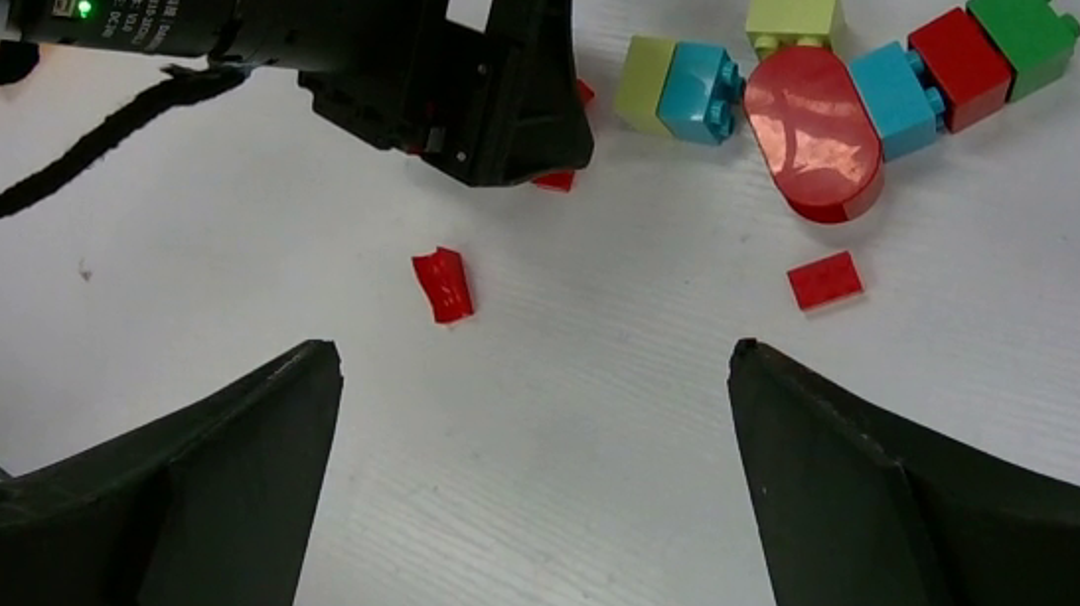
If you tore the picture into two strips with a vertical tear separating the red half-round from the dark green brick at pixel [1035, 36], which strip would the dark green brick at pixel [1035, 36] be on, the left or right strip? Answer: right
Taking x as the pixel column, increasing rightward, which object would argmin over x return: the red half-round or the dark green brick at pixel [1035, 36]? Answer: the red half-round
